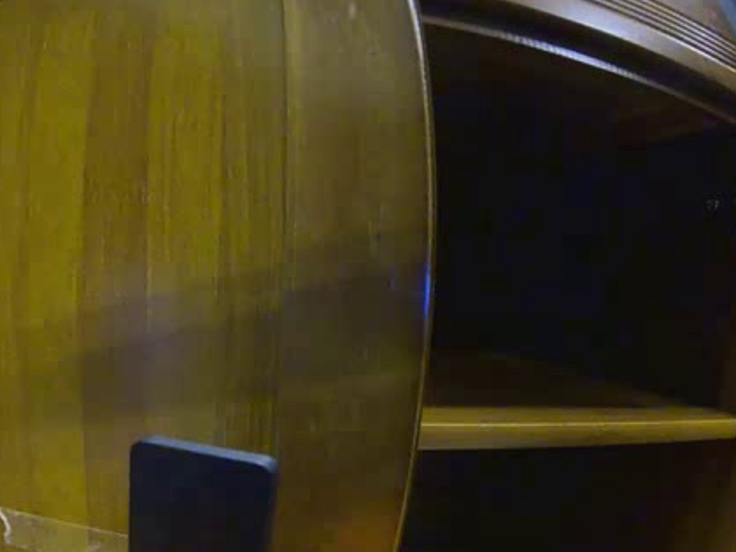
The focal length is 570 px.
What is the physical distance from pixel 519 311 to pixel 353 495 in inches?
16.93

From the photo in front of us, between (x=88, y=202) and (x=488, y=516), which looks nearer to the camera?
(x=88, y=202)

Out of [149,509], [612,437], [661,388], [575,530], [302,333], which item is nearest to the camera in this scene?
[149,509]

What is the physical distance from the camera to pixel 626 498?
39.4 centimetres

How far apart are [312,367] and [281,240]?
35 millimetres

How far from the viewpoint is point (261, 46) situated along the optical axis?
13.6 cm

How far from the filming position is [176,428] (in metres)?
0.13

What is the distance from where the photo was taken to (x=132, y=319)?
13.6 cm

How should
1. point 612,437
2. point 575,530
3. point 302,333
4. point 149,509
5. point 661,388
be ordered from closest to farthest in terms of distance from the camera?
1. point 149,509
2. point 302,333
3. point 612,437
4. point 661,388
5. point 575,530

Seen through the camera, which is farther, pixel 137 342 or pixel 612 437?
pixel 612 437

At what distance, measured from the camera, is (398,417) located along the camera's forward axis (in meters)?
0.13

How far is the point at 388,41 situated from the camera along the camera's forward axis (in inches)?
5.17

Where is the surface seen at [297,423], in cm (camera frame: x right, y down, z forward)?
(-1.6, 4.0, 13.0)

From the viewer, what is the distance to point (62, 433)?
5.33 inches

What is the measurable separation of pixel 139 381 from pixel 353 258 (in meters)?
0.07

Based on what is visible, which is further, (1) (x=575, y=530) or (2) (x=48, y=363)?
(1) (x=575, y=530)

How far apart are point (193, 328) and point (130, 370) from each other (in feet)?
0.07

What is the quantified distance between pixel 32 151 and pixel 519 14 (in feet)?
0.74

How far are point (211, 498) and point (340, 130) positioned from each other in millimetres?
97

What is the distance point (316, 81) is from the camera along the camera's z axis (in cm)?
13.3

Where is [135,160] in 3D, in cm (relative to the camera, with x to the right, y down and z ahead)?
(-5.9, -3.7, 13.8)

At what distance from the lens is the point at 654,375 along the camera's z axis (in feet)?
1.21

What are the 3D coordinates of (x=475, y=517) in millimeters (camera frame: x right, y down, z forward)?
(139, 297, 580)
